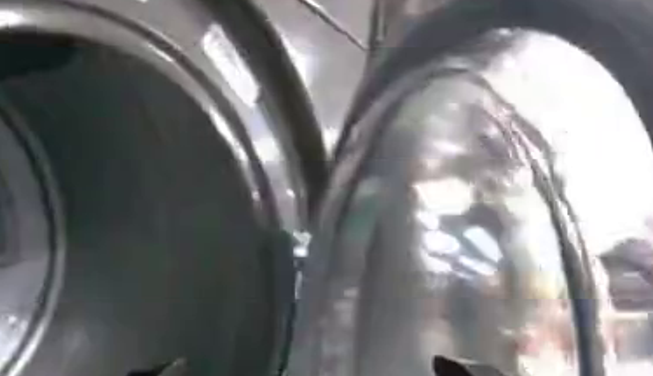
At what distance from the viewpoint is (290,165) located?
1.898 feet

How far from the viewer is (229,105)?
0.51 m

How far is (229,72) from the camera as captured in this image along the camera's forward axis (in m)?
0.52

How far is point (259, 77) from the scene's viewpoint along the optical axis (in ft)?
1.79

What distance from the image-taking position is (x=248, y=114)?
53.8 cm

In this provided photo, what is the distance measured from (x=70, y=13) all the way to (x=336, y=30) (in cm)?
30.8

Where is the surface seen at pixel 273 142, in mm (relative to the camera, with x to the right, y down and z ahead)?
(-53, -43, 560)

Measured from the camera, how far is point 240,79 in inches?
20.91

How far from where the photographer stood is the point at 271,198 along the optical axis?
1.832 feet

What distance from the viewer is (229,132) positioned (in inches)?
20.27

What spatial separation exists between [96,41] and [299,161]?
0.777 ft

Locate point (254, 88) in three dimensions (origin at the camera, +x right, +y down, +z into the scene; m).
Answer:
(-0.069, -0.093, 0.545)

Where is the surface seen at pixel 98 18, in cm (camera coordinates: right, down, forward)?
(-16.2, -12.0, 40.5)

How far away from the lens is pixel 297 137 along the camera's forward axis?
1.905 feet
